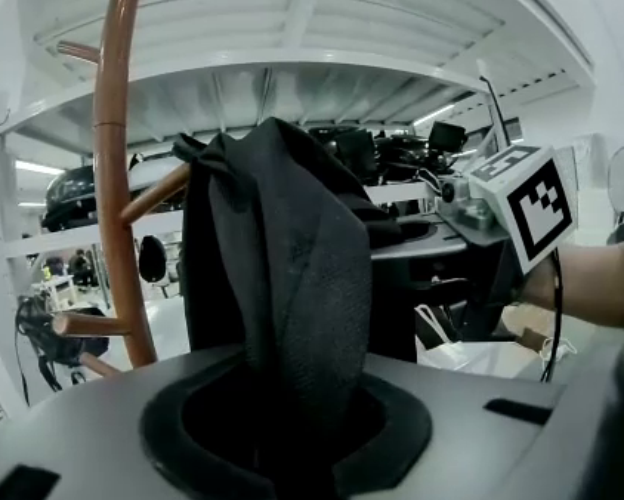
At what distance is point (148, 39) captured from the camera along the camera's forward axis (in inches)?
37.60

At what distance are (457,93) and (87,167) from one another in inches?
59.23

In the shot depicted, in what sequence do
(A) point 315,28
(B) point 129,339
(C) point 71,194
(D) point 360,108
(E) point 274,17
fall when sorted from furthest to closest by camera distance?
(A) point 315,28, (E) point 274,17, (D) point 360,108, (C) point 71,194, (B) point 129,339

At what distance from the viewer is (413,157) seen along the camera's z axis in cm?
76.6

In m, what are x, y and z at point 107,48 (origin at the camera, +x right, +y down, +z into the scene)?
(-0.190, -0.193, 0.106)

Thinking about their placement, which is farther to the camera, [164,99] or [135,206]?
[164,99]

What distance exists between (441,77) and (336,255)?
97.0cm

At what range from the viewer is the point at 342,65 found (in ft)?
1.800

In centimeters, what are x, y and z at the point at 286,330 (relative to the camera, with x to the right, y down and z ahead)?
(-0.9, 2.9, 7.9)

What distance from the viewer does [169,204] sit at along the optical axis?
0.532m

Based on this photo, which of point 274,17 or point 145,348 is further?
point 274,17

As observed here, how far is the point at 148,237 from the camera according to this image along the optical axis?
974 millimetres

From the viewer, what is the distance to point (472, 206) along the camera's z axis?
17.6 centimetres

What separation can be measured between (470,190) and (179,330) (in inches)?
35.21

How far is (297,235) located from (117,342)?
92.2 cm

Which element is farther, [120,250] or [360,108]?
[360,108]

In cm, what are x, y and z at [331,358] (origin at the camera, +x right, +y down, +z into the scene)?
(0.8, 3.8, 7.6)

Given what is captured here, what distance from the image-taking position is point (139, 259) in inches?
37.47

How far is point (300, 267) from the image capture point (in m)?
0.081

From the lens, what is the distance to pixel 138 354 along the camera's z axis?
0.184m

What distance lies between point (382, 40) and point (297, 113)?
1593mm

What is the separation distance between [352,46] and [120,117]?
236.7cm

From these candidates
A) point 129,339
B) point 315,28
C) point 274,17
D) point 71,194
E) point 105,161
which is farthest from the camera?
point 315,28
